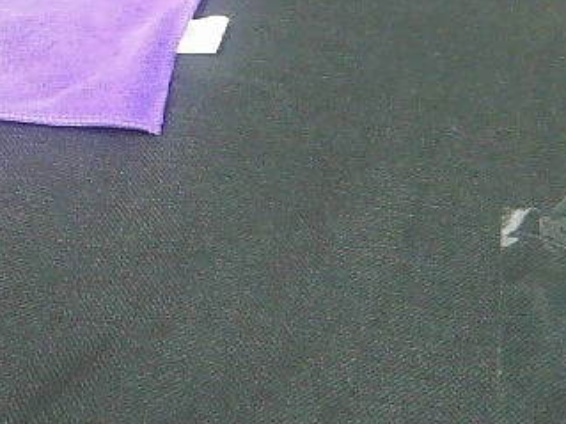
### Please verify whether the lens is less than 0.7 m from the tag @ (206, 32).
yes

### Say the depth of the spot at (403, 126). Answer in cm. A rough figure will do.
It's roughly 41 cm from the lens.

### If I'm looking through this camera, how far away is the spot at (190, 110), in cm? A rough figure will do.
42 cm.

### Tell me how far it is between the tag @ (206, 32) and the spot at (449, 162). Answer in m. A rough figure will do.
Best guess: 0.14 m.

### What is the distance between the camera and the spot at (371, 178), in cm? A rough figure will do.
40 cm from the camera.

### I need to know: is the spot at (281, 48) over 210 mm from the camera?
yes

